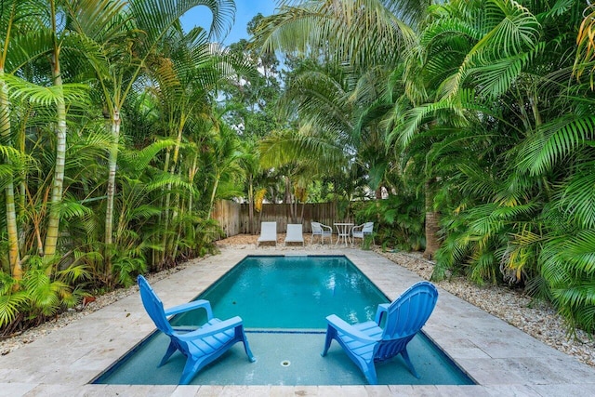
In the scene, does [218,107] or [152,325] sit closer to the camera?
[152,325]

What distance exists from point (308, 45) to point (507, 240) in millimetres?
4459

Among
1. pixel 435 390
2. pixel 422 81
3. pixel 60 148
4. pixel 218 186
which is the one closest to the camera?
pixel 435 390

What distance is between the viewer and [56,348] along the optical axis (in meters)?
2.61

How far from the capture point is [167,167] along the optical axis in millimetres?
5559

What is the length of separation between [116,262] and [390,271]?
5.10 meters

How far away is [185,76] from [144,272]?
3940 mm

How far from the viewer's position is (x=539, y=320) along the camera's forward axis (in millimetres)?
3283

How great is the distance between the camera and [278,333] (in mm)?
3258

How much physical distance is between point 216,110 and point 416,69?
191 inches

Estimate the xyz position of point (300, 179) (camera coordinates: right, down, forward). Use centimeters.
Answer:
(15, -83, 1229)

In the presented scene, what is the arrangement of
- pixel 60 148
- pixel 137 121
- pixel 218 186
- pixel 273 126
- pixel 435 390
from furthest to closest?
1. pixel 273 126
2. pixel 218 186
3. pixel 137 121
4. pixel 60 148
5. pixel 435 390

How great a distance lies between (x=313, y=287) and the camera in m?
5.65

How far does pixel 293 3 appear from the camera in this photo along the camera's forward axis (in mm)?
4754

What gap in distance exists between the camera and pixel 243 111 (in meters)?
10.6

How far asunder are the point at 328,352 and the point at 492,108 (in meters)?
3.86

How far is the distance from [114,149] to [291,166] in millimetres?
9742

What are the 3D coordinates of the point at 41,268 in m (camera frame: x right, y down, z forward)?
(-2.85, 0.77, 3.05)

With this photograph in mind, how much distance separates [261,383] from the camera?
90.1 inches

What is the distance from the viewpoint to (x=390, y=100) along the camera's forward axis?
19.2ft

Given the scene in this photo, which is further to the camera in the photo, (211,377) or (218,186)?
(218,186)

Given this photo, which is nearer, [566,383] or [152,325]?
[566,383]

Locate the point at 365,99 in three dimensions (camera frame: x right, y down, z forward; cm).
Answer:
(184, -268, 739)
